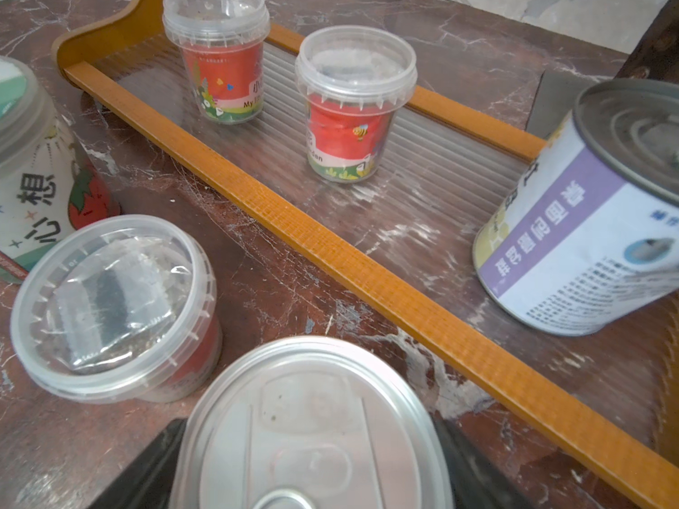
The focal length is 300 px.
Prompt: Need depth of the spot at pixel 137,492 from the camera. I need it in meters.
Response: ~0.059 meters

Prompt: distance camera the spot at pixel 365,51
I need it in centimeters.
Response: ~18.6 centimeters

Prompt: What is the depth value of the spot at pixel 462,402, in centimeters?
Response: ~16.2 centimeters

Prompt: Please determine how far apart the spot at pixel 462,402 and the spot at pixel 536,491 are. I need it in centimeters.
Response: ~4.2 centimeters

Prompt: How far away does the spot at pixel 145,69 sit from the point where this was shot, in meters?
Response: ~0.292 meters

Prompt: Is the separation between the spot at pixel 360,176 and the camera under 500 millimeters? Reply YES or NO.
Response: YES

